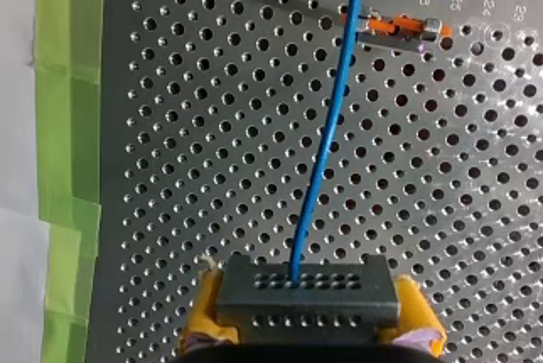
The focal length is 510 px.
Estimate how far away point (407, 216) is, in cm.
37.6
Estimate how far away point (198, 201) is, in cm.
39.0
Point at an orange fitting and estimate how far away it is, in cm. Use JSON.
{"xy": [392, 29], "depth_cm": 18.6}
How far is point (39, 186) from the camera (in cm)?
40.3
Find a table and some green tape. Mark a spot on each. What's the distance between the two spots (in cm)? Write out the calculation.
Table: at (532, 211), depth ~ 36.1 cm
Green tape: at (68, 127), depth ~ 38.3 cm
Offset across the image ~ 34.5 cm
Depth offset = 38.3 - 36.1 = 2.2 cm
Total distance = sqrt(offset across the image**2 + depth offset**2) = sqrt(34.5**2 + 2.2**2) = 34.6 cm
